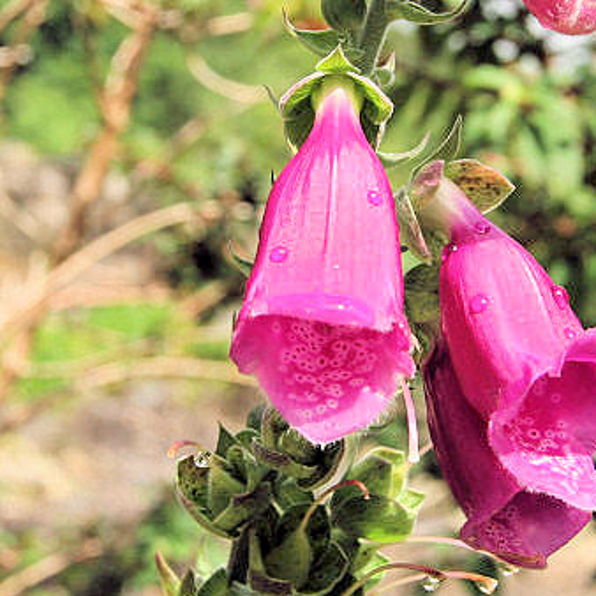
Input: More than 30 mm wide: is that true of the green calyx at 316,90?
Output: no
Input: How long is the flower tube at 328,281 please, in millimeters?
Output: 45 mm
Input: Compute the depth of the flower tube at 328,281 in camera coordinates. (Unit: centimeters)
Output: 16.6 cm
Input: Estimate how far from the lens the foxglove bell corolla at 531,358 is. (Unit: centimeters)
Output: 17.4 cm
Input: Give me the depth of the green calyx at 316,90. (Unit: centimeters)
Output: 18.7 cm
